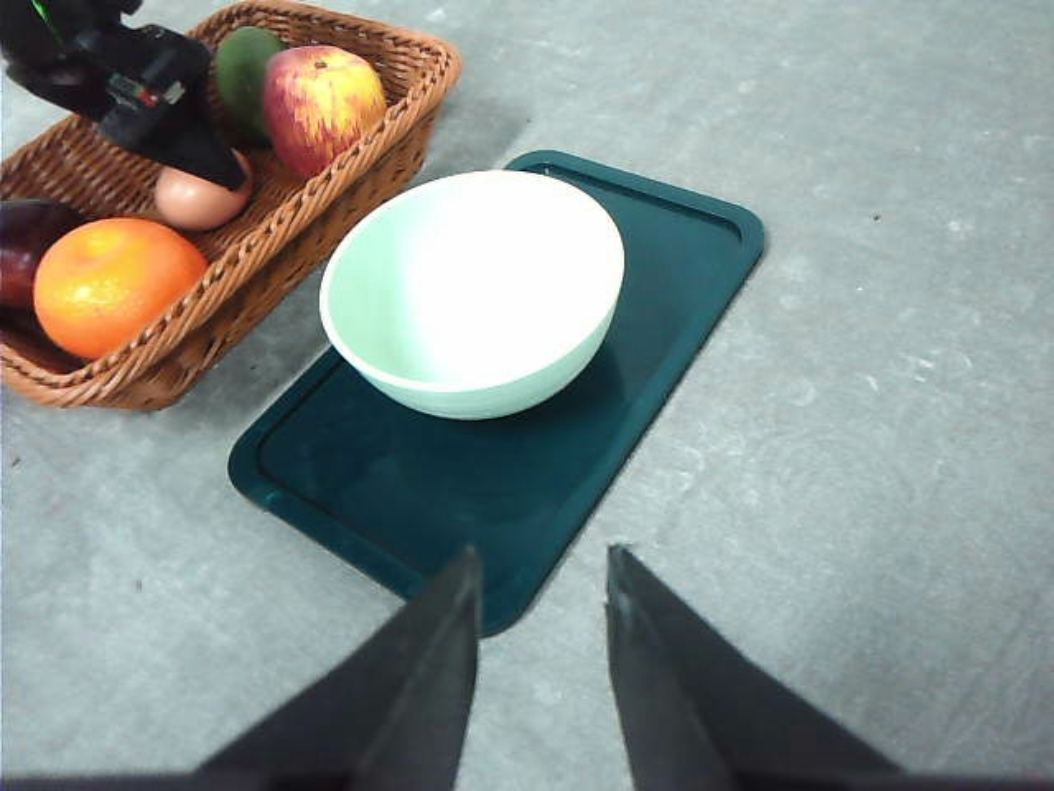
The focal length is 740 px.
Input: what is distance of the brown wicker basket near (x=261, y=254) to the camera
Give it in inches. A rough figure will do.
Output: 14 in
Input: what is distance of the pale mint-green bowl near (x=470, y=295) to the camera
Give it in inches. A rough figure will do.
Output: 14 in
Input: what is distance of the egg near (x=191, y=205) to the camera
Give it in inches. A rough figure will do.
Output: 16 in
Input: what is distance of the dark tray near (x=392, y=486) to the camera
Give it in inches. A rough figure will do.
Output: 13 in
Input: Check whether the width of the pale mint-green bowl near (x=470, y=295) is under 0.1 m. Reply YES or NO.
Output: NO
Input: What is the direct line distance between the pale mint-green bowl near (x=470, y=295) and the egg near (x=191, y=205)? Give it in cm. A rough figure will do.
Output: 17 cm
